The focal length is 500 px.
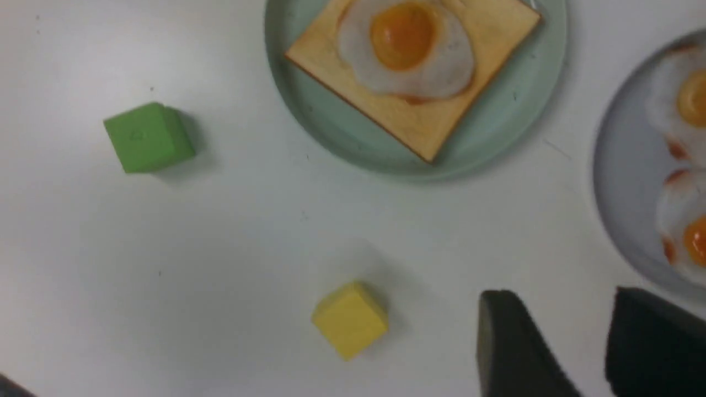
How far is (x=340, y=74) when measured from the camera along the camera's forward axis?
1.023 feet

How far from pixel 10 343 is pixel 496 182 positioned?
351mm

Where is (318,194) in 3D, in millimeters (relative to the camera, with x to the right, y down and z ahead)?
(-30, -9, 337)

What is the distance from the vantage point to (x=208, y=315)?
0.34 metres

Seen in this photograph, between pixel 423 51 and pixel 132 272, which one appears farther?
pixel 132 272

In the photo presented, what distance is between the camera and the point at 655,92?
1.069ft

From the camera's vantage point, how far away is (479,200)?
0.34m

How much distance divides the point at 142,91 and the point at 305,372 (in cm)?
21.9

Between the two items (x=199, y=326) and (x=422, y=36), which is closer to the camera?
(x=422, y=36)

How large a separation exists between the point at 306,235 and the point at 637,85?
238 millimetres

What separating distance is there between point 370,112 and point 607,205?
170 mm

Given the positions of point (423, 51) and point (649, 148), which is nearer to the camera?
point (423, 51)

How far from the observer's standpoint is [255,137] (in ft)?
1.10

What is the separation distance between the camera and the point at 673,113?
32.6 cm

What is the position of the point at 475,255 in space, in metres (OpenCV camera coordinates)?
(0.076, 0.033, 0.341)

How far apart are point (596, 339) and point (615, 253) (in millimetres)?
61

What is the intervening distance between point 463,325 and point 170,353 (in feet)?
0.66

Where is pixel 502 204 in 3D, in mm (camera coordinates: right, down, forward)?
(94, -2, 338)

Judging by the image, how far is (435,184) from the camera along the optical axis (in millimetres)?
337

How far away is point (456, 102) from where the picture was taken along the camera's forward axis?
31.4 cm

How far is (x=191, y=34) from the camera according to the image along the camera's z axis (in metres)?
0.33
